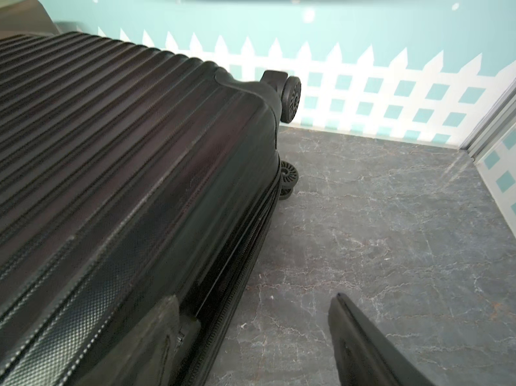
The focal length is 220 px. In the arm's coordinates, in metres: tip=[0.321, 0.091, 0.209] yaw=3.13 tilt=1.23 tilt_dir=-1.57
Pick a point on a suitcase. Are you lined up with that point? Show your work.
Suitcase: at (114, 183)
Where the gripper would land if lowered vertically: (257, 374)
Offset right in the picture ≈ -0.084 m
Offset up in the picture ≈ 0.061 m
Picture right, in the arm's axes = (cos(yaw), sin(yaw)) = (cos(3.13), sin(3.13)) = (-1.000, 0.012)
Picture up, in the arm's axes = (-sin(yaw), cos(yaw)) = (-0.012, -1.000)
Move = offset right × picture right + offset up × picture up = -0.084 × (-1.000, 0.012) + 0.061 × (-0.012, -1.000) = (0.083, -0.062) m
Goal = tip + move = (0.321, 0.091) + (0.083, -0.062) = (0.404, 0.029) m
Length of the move = √(0.083² + (-0.062)²) = 0.104 m
Lined up (within 0.02 m)? 0.104 ≥ 0.02, so no
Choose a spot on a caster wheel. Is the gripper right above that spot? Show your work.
Caster wheel: at (287, 169)
Where the gripper would land if lowered vertically: (257, 374)
Offset right in the picture ≈ 0.057 m
Offset up in the picture ≈ 0.283 m
Picture right, in the arm's axes = (cos(yaw), sin(yaw)) = (cos(3.13), sin(3.13)) = (-1.000, 0.012)
Picture up, in the arm's axes = (-sin(yaw), cos(yaw)) = (-0.012, -1.000)
Move = offset right × picture right + offset up × picture up = 0.057 × (-1.000, 0.012) + 0.283 × (-0.012, -1.000) = (-0.060, -0.282) m
Goal = tip + move = (0.321, 0.091) + (-0.060, -0.282) = (0.261, -0.191) m
Length of the move = √((-0.060)² + (-0.282)²) = 0.288 m
Lined up (within 0.02 m)? 0.288 ≥ 0.02, so no
